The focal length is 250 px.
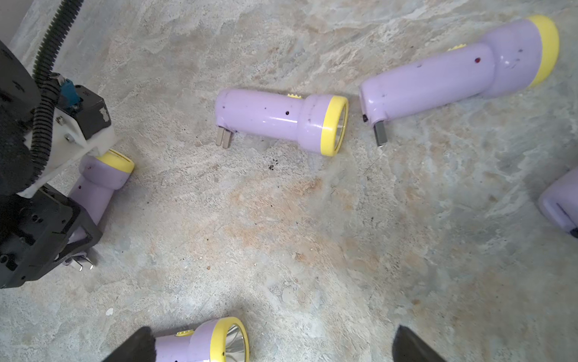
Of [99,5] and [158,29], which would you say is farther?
[99,5]

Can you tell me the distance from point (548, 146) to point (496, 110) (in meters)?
0.043

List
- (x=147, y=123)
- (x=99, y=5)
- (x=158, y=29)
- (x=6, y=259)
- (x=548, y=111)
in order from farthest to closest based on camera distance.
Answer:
(x=99, y=5) → (x=158, y=29) → (x=147, y=123) → (x=548, y=111) → (x=6, y=259)

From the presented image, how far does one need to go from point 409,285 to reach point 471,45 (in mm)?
176

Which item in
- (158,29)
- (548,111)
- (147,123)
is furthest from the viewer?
(158,29)

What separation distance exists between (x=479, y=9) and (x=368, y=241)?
226mm

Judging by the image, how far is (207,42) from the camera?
316 mm

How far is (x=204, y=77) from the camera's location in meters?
0.301

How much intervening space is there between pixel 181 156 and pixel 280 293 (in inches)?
6.90

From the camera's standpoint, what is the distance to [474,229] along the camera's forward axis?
0.665ft

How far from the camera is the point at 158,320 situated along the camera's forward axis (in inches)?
9.06

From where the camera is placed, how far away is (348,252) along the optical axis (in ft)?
0.705

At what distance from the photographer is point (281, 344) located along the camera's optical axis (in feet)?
0.671

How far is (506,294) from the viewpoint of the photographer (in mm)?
188

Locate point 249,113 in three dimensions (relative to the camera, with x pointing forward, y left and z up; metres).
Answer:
(0.231, 0.038, 0.057)

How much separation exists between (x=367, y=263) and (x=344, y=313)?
4.2 centimetres

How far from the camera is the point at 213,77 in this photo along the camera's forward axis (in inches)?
11.73

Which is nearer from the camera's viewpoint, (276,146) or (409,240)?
(409,240)

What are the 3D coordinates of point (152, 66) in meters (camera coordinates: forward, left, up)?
(0.325, 0.181, 0.140)

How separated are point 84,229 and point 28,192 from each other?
6.2cm

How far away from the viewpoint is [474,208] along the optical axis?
0.207m

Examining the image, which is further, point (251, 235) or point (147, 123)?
point (147, 123)

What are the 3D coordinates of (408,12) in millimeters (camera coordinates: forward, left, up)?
(268, -117, 155)
